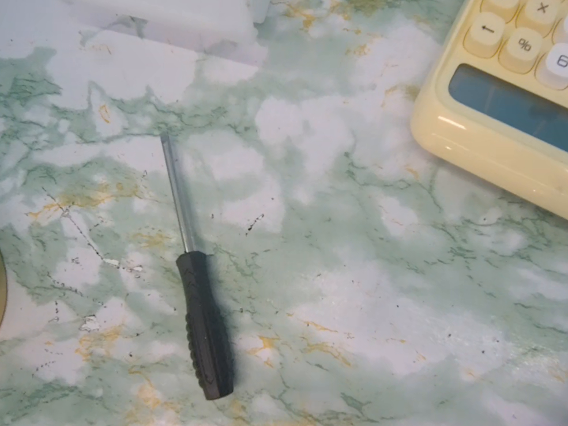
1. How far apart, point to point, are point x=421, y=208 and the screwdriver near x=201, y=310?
5.0 inches
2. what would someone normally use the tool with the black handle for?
it's used for tightening or loosening screws.
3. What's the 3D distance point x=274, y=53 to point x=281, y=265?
4.6 inches
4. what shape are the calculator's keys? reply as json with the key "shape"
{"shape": "round"}
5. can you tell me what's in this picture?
a screwdriver with a black handle lies on a green and white marbled surface, with part of a cream calculator at the top right and a white object at the top left.
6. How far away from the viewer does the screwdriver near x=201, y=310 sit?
8.1 inches
